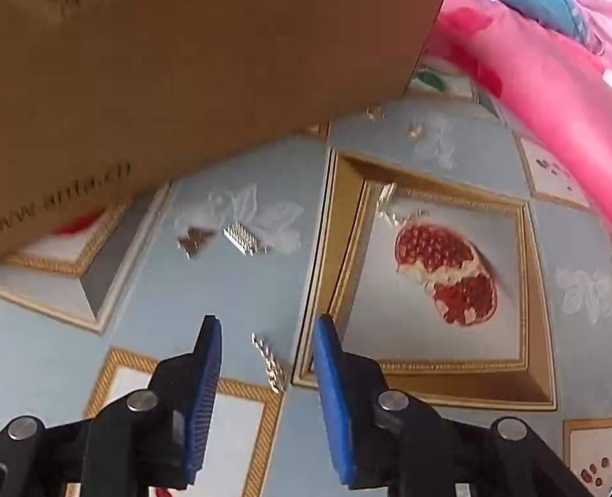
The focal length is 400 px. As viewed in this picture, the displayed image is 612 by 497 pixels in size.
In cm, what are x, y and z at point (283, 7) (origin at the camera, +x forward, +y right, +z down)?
(14.1, -0.7, -9.7)

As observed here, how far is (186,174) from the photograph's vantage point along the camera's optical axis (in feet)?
0.630

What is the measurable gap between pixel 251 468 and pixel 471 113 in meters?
0.279

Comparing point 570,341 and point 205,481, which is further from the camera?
point 570,341

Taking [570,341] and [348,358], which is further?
[570,341]

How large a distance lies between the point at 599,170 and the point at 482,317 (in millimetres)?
226

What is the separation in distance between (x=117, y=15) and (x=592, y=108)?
401 millimetres

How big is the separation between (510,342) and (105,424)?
0.176 m

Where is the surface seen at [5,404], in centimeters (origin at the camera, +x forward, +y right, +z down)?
(11.3, -11.3, 6.2)

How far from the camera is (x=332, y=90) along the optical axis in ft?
0.690

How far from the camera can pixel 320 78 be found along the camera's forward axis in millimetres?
195

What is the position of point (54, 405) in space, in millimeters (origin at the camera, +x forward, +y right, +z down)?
(119, -92, 60)

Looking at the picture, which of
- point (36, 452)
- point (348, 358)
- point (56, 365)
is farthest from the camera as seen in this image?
point (56, 365)

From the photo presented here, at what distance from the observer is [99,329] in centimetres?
14.1

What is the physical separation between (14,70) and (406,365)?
0.180 metres

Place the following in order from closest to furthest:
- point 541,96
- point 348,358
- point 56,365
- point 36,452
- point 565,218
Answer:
point 36,452 → point 348,358 → point 56,365 → point 565,218 → point 541,96

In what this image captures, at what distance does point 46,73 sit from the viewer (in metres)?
0.098

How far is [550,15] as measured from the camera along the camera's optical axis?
0.413 metres

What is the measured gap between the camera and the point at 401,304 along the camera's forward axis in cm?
17.5

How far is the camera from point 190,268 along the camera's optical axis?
16.5 cm

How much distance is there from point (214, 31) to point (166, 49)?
0.79 inches

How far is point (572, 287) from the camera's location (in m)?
0.200

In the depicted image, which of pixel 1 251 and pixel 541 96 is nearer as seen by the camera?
pixel 1 251
